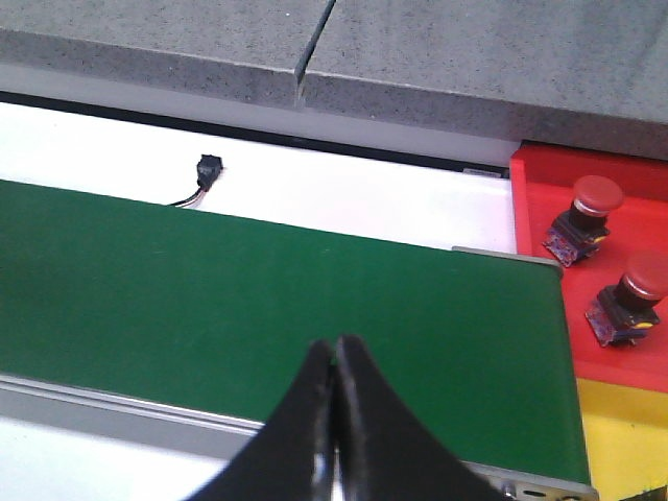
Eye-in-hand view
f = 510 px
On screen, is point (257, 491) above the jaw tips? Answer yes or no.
no
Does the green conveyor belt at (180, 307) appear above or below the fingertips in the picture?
above
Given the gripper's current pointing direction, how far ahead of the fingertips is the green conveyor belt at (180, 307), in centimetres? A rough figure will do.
approximately 19 centimetres
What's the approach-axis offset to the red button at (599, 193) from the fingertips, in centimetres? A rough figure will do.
approximately 30 centimetres
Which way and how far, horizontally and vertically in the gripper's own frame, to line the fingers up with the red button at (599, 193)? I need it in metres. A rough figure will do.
right: 0.20 metres, down: 0.04 metres
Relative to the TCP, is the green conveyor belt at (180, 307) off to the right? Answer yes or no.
no
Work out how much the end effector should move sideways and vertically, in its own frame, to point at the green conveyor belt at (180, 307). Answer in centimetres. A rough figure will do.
left: 10 centimetres, down: 9 centimetres
